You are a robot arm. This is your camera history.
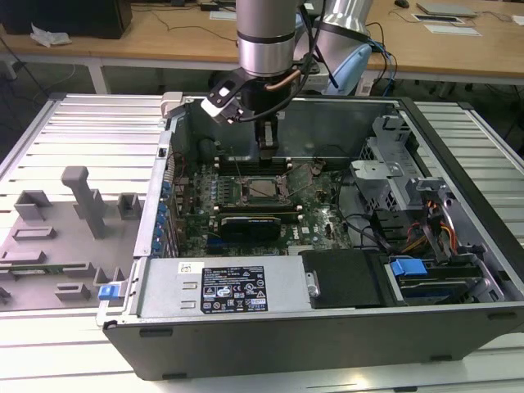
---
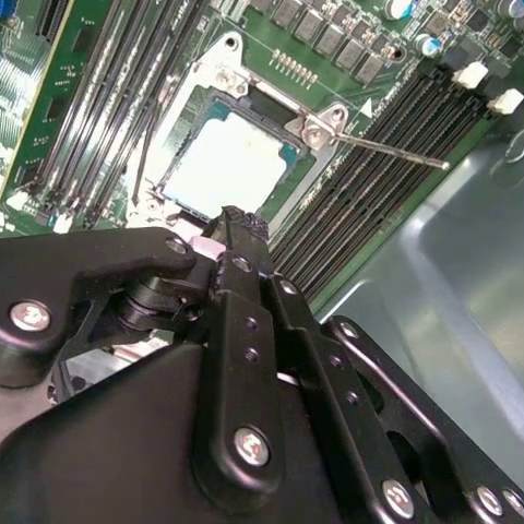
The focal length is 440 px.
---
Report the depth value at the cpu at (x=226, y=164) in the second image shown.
8 inches.
